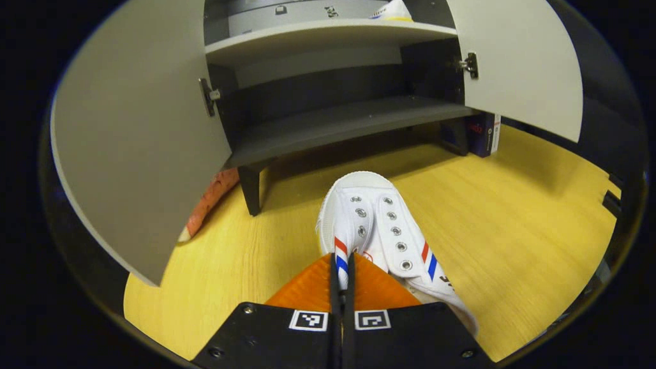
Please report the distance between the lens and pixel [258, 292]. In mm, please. 213 millimeters
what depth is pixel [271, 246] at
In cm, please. 28.2 centimeters
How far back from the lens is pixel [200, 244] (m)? 0.296 meters
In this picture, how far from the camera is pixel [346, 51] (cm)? 40.2 centimeters
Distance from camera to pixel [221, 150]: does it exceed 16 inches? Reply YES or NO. NO
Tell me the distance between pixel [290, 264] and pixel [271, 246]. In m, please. 0.050 meters
